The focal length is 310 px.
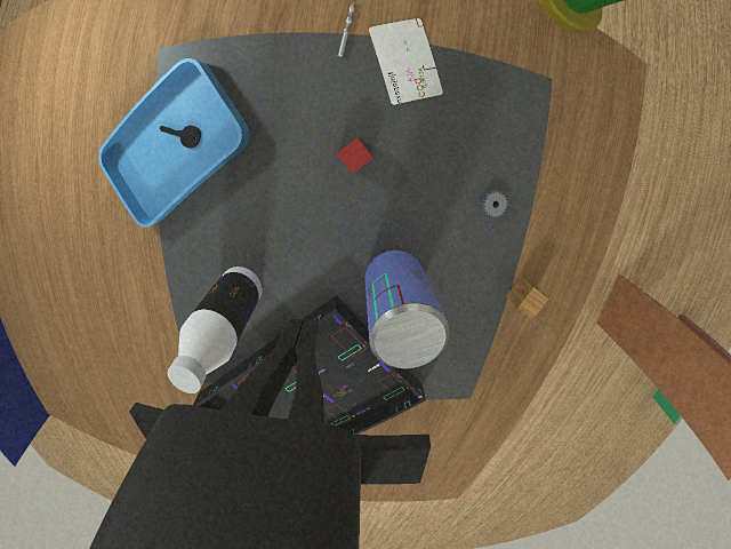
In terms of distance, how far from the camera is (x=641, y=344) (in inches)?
42.10

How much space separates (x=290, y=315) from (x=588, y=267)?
1.331 feet

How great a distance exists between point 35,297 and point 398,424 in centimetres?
70.5

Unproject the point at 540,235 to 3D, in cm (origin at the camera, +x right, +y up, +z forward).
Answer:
(21.3, 4.8, 34.0)

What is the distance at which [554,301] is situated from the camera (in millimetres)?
382

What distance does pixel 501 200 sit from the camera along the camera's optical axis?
313mm

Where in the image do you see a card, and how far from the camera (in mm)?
[406,61], 257 mm

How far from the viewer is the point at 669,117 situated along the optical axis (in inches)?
36.42

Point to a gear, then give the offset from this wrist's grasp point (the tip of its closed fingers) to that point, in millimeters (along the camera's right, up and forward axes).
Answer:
[498,205], offset (177, 104, 153)

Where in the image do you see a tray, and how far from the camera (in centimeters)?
(161, 156), 28.1 centimeters

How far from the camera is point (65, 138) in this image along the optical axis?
0.26 meters

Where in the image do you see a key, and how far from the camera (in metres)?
(185, 135), 0.272 metres

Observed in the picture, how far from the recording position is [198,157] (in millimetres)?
286

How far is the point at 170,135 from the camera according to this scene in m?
0.27

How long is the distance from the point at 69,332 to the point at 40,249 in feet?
0.53

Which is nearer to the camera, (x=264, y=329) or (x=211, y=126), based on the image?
(x=211, y=126)

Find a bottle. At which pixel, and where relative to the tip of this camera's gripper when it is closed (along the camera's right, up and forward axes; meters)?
(215, 328), offset (-0.096, -0.018, 0.081)

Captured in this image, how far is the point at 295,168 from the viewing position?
0.30 meters

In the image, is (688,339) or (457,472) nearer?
(457,472)

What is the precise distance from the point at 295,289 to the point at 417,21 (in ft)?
1.06

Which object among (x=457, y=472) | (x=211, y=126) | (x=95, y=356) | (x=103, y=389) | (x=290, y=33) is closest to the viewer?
(x=290, y=33)

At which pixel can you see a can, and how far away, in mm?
(403, 311), 234 mm

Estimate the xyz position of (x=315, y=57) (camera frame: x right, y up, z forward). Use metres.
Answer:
(-0.048, 0.211, 0.254)
